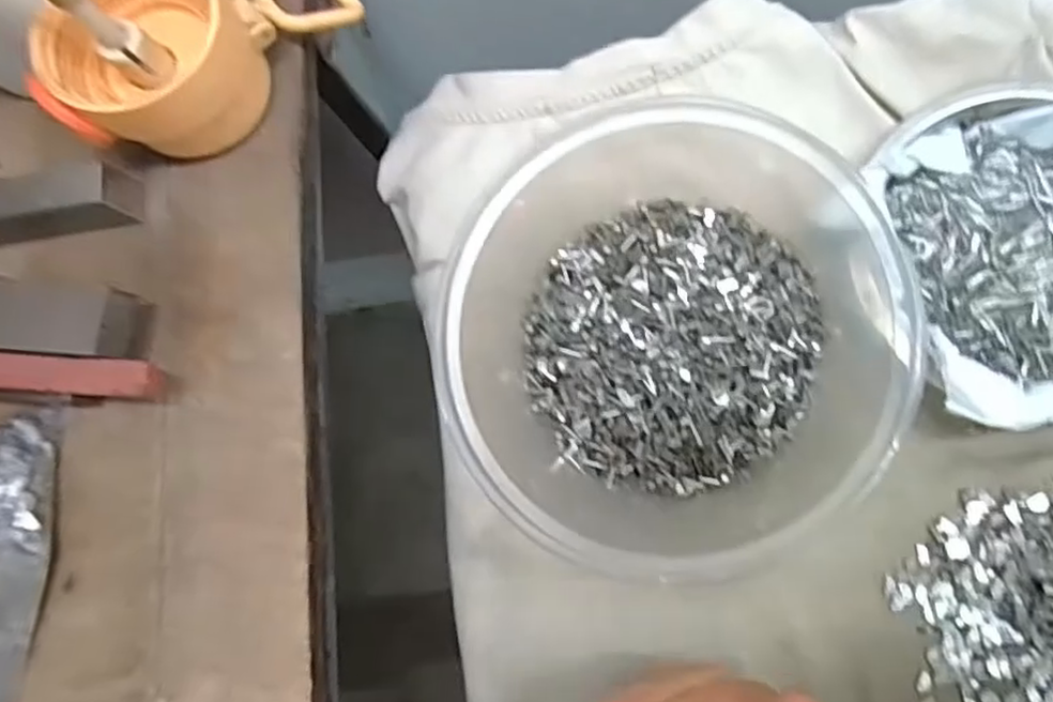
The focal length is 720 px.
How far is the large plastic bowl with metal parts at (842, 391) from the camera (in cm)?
24.8
